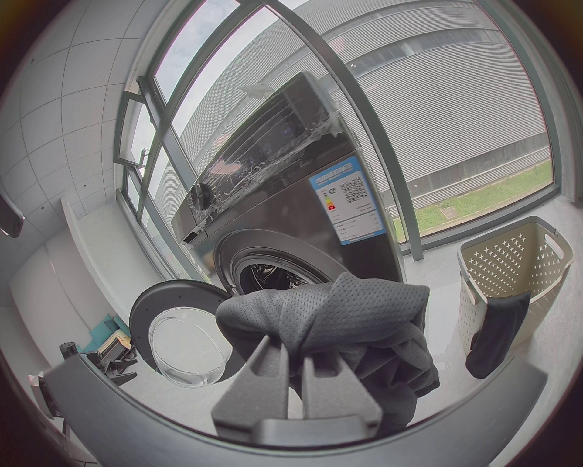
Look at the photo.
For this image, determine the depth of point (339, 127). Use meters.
0.152 meters

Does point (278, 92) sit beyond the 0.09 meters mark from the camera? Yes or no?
Yes

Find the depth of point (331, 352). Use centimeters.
6.7 centimeters

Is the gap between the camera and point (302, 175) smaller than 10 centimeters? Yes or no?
No

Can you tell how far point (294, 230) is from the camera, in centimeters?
25.4 centimeters

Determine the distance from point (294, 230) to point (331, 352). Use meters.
0.199 meters

